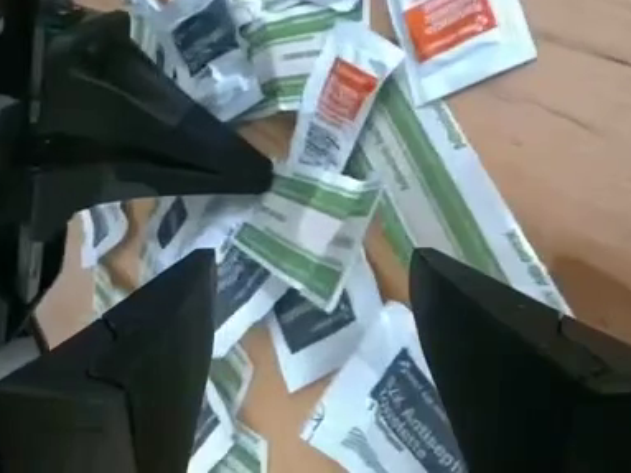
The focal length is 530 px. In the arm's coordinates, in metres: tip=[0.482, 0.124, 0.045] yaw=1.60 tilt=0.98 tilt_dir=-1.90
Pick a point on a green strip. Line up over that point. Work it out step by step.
Green strip: at (313, 274)
Spot straight below the gripper: (447, 242)
Offset right in the picture ≈ -0.042 m
Offset up in the picture ≈ -0.016 m
Picture right, in the arm's axes = (cos(yaw), sin(yaw)) = (cos(1.60), sin(1.60)) = (-0.029, 1.000)
Picture up, in the arm's axes = (-sin(yaw), cos(yaw)) = (-1.000, -0.029)
Move = offset right × picture right + offset up × picture up = -0.042 × (-0.029, 1.000) + (-0.016) × (-1.000, -0.029) = (0.017, -0.042) m
Goal = tip + move = (0.482, 0.124) + (0.017, -0.042) = (0.499, 0.082) m
Distance to move = √(0.017² + (-0.042)²) = 0.045 m
Lined up already (within 0.02 m)? 0.045 ≥ 0.02, so no
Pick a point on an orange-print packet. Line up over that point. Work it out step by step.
Orange-print packet: at (455, 10)
Spot straight below the gripper: (447, 242)
Offset right in the picture ≈ 0.000 m
Offset up in the picture ≈ 0.057 m
Picture right, in the arm's axes = (cos(yaw), sin(yaw)) = (cos(1.60), sin(1.60)) = (-0.029, 1.000)
Picture up, in the arm's axes = (-sin(yaw), cos(yaw)) = (-1.000, -0.029)
Move = offset right × picture right + offset up × picture up = 0.000 × (-0.029, 1.000) + 0.057 × (-1.000, -0.029) = (-0.057, -0.002) m
Goal = tip + move = (0.482, 0.124) + (-0.057, -0.002) = (0.425, 0.122) m
Distance to move = √((-0.057)² + (-0.002)²) = 0.057 m
Lined up already (within 0.02 m)? 0.057 ≥ 0.02, so no
